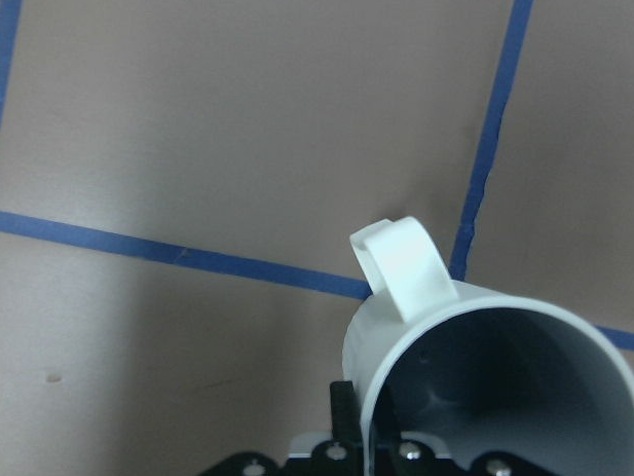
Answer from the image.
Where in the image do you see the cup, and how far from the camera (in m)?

(473, 374), 0.23 meters

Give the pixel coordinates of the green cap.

The camera can't see the green cap from here.

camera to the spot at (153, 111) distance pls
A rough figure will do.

~0.23 meters

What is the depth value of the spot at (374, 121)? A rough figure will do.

~0.24 meters

